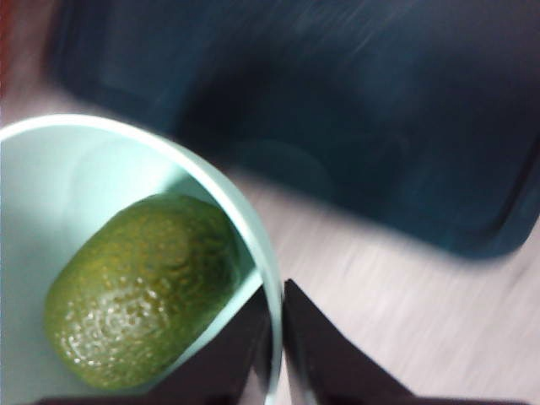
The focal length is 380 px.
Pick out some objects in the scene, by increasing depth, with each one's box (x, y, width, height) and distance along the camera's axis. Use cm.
green avocado: [44, 193, 195, 197], 11.1 cm
dark blue tray: [51, 0, 489, 258], 17.9 cm

